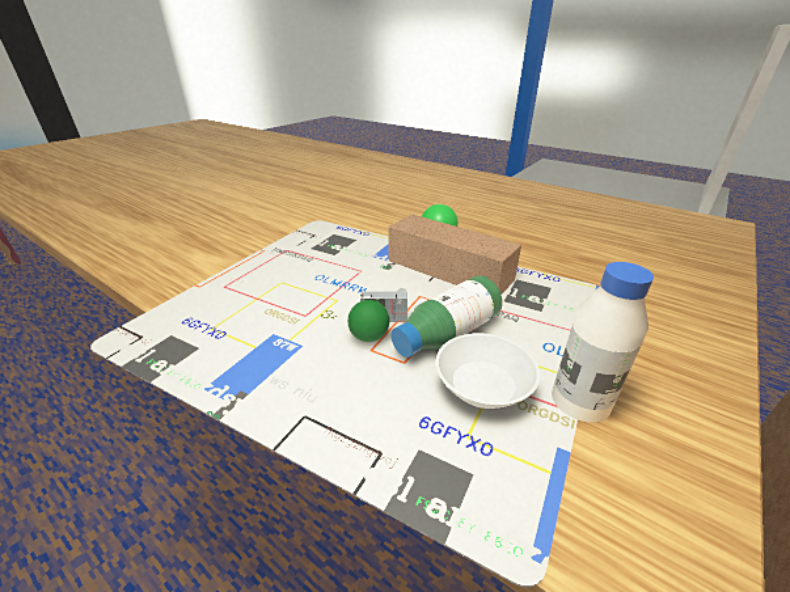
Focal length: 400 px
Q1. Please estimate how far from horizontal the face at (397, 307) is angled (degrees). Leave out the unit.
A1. 90

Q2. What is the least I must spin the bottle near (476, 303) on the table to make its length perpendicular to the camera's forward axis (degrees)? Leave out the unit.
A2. 40

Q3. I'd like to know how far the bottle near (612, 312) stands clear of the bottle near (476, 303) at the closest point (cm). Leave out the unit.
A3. 9

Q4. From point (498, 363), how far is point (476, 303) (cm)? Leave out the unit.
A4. 6

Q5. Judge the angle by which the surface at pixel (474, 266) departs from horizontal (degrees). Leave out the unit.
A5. 90

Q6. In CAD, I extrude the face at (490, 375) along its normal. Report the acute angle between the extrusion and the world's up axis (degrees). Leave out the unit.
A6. 0

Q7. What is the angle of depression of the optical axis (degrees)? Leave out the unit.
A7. 33

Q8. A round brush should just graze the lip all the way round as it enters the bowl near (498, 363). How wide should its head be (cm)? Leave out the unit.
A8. 8

